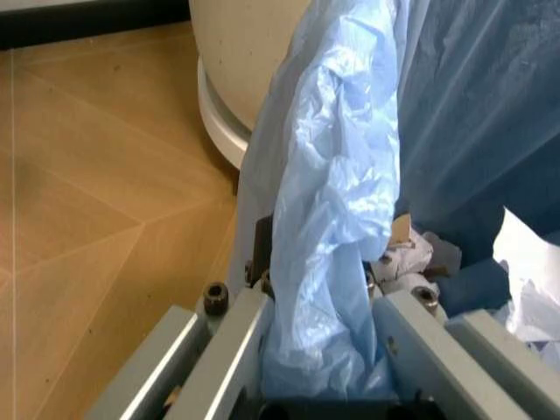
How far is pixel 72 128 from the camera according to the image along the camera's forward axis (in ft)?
1.934

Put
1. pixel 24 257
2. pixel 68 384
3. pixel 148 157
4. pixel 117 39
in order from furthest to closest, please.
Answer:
pixel 117 39, pixel 148 157, pixel 24 257, pixel 68 384

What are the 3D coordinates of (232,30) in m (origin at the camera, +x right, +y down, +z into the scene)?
(-0.059, -0.176, 0.367)

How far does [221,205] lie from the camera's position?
0.564 metres

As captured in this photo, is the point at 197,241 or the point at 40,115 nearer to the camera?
the point at 197,241

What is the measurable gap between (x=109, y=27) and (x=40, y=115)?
24.4cm

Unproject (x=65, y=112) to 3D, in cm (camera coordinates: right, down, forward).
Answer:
(-45.7, -15.8, 60.4)

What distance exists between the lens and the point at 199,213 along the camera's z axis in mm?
548

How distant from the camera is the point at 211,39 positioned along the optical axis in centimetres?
40.4

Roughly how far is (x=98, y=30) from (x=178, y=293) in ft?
1.883

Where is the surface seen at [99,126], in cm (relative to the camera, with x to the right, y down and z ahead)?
(-38.0, -13.5, 60.1)

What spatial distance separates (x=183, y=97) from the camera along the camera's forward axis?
670 mm

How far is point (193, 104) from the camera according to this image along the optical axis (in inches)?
26.21

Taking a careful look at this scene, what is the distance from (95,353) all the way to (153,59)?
530 millimetres

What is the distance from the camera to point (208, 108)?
531 millimetres

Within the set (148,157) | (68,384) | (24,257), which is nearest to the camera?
(68,384)

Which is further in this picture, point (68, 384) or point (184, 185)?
point (184, 185)

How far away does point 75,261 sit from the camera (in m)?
0.477

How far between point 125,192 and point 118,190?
1.4 centimetres

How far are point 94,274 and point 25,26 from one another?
50.7 cm

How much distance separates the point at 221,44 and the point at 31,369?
0.444 metres

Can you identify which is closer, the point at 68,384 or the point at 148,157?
the point at 68,384

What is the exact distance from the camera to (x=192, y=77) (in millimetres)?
703
